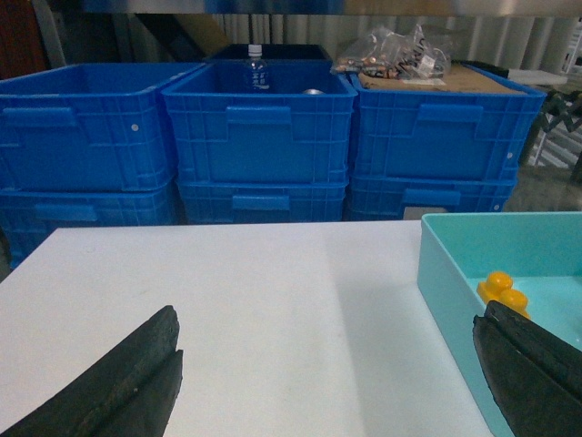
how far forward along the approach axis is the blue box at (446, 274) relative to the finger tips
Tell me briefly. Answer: Close to 23.2 cm.
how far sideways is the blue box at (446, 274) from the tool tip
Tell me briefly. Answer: 14.6 cm right, more or less.
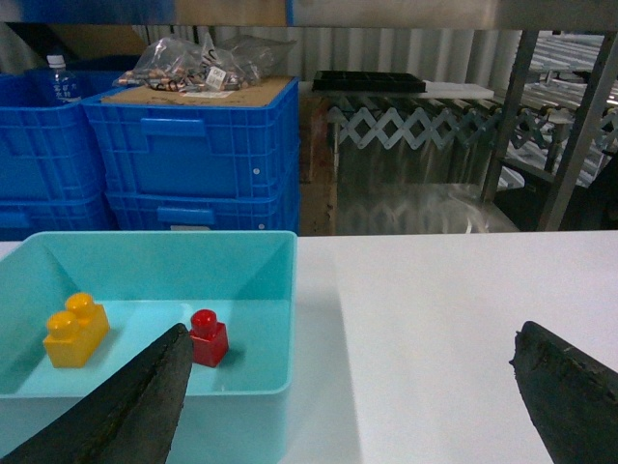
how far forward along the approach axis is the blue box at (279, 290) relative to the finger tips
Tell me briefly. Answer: Close to 32.2 cm.
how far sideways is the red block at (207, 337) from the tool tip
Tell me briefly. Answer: 12.1 cm left, more or less.
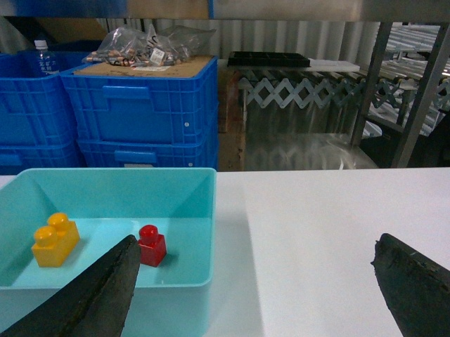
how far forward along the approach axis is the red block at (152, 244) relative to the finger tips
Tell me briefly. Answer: Close to 21.2 cm.
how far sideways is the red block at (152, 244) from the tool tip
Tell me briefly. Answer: 11.9 cm left, more or less.
